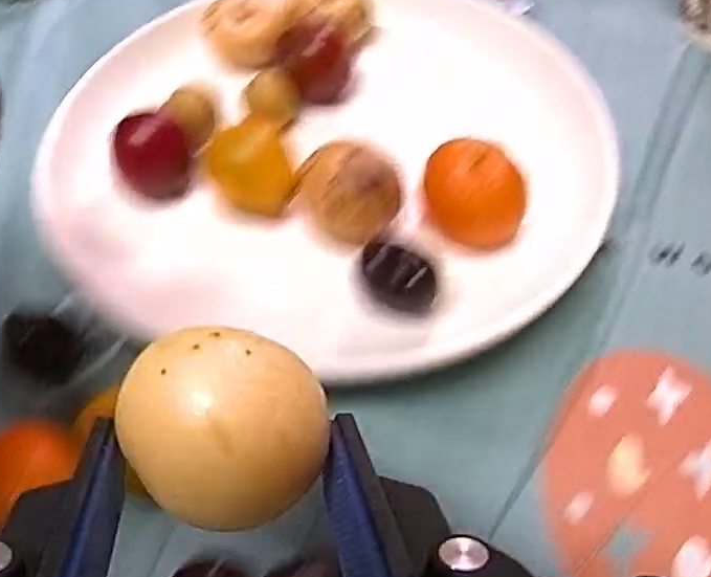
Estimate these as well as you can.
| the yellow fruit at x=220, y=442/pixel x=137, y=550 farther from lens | pixel x=137, y=550 |
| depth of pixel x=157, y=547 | 0.199 meters |
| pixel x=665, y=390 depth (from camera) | 0.224 meters |
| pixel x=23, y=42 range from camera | 0.362 meters |
